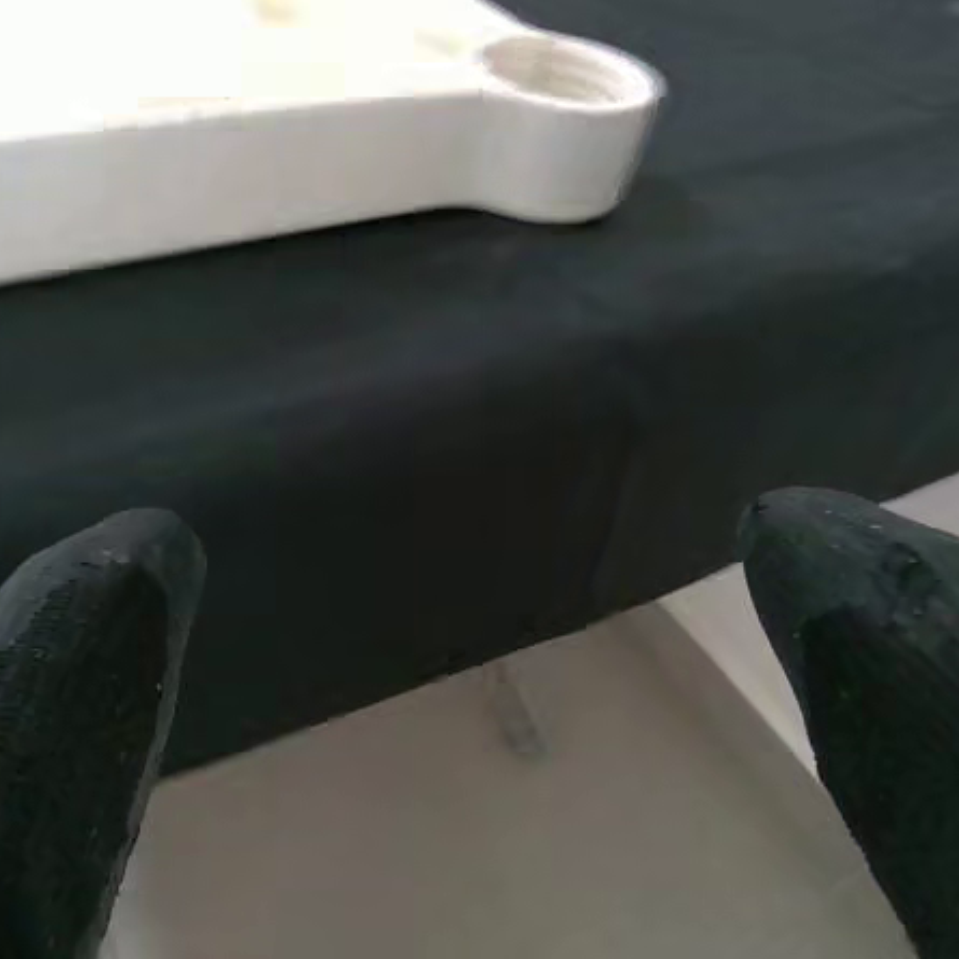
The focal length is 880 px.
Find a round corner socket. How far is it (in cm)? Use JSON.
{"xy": [570, 106], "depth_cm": 23.6}
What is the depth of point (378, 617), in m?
0.230
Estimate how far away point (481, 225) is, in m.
0.253
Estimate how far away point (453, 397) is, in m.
0.211
